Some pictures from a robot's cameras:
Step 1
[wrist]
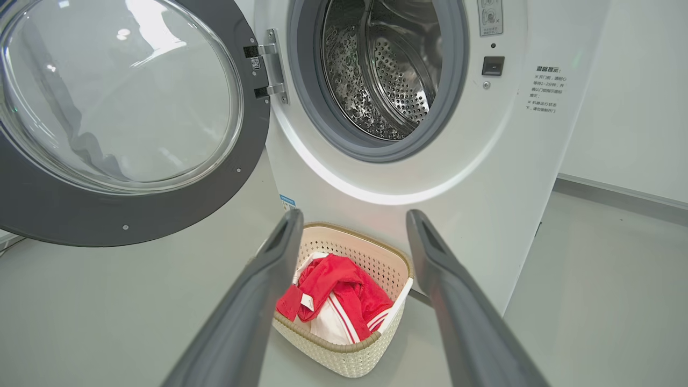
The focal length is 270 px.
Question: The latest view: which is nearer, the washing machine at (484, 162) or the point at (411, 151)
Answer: the washing machine at (484, 162)

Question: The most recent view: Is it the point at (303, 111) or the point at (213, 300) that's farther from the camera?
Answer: the point at (213, 300)

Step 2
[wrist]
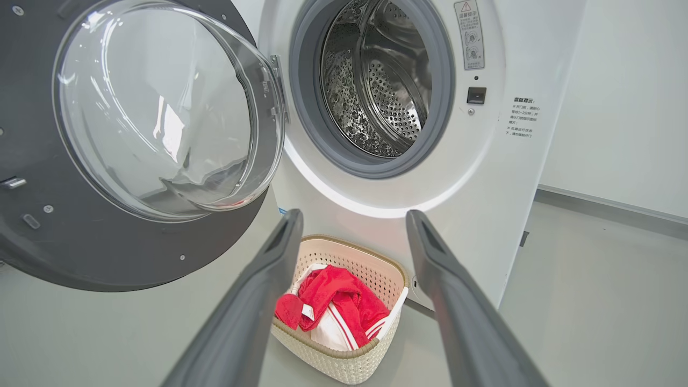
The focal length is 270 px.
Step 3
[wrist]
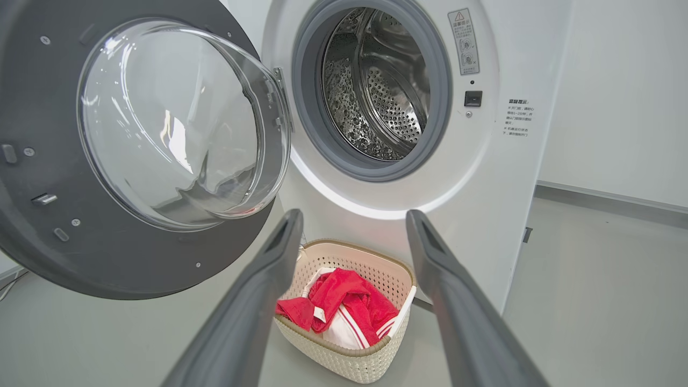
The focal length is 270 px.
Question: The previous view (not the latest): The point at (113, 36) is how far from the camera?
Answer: 0.252 meters

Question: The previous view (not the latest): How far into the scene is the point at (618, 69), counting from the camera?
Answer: 0.633 meters

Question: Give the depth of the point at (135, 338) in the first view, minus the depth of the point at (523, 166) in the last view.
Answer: 0.204 meters

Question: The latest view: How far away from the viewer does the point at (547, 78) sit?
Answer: 0.289 meters

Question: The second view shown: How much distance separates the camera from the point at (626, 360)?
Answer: 0.428 meters

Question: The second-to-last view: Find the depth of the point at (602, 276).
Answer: 0.595 meters

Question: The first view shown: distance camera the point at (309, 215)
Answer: 0.652 meters

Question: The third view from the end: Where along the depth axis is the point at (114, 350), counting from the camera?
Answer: 0.523 meters

